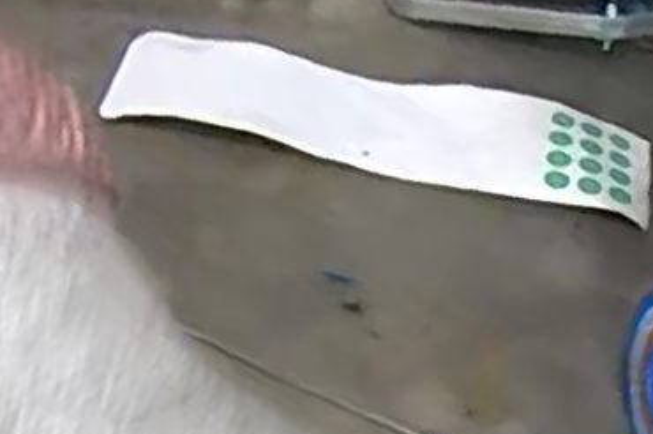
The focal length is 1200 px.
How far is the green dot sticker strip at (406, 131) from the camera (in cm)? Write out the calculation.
Edge pixels: (117, 68), (650, 176)
Real span ≈ 22.3 cm
Span in the image = √((650 − 117)² + (176 − 68)²) = 544 px
Distance from the camera = focal length × real span / span in the image = 1200 × 22.3 / 544 = 49.2 cm
